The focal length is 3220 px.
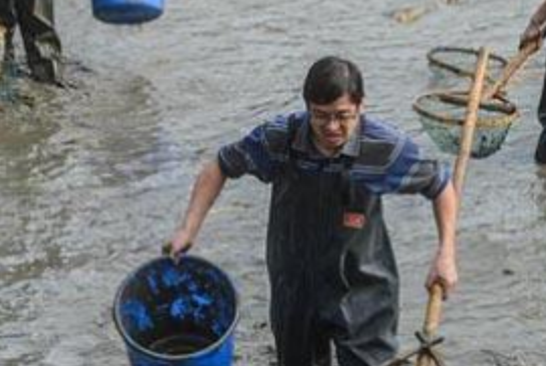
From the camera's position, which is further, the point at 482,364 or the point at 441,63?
the point at 441,63

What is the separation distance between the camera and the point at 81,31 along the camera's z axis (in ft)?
66.1

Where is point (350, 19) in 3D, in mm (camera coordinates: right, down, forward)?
(481, -1012, 19971)

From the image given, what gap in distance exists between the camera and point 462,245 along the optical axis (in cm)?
1409

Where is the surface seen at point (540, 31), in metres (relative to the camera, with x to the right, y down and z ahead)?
(1.21, -0.69, 14.68)

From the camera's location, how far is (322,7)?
20.5 metres

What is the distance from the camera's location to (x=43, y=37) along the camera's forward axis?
706 inches

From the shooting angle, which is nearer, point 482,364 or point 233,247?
point 482,364

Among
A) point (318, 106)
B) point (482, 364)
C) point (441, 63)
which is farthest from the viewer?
point (441, 63)

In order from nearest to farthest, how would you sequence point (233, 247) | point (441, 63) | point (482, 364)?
point (482, 364) → point (233, 247) → point (441, 63)

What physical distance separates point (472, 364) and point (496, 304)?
1006 millimetres

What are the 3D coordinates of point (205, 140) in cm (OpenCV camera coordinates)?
(-35, -22, 1661)

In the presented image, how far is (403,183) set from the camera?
33.9 feet

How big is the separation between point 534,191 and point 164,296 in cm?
405

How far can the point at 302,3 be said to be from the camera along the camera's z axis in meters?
20.6

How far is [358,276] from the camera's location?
10.7 m

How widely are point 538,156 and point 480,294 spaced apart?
2.62 metres

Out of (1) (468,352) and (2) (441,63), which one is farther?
(2) (441,63)

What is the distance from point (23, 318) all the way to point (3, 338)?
36 centimetres

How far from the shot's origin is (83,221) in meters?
14.8

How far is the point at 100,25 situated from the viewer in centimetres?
2035

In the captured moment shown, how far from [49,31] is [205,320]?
662cm

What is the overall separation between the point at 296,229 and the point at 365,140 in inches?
19.1
